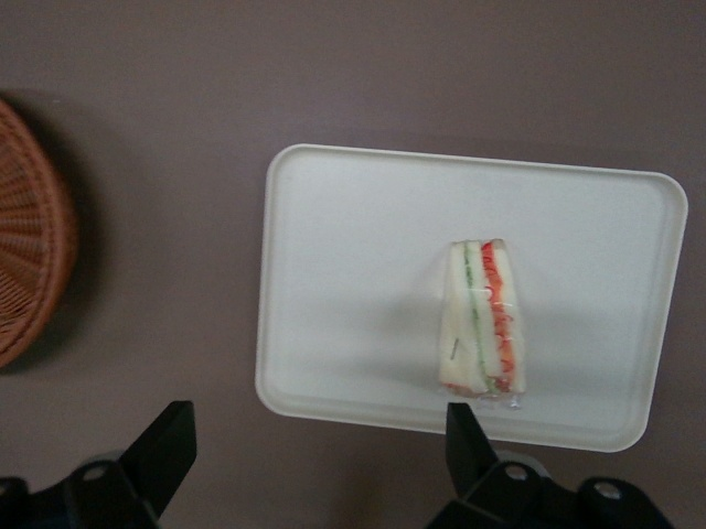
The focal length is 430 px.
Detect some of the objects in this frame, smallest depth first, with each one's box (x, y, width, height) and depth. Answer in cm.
wrapped sandwich: [439, 239, 87, 158]; 36.0 cm
white tray: [256, 144, 431, 308]; 40.9 cm
brown wicker basket: [0, 100, 77, 267]; 41.6 cm

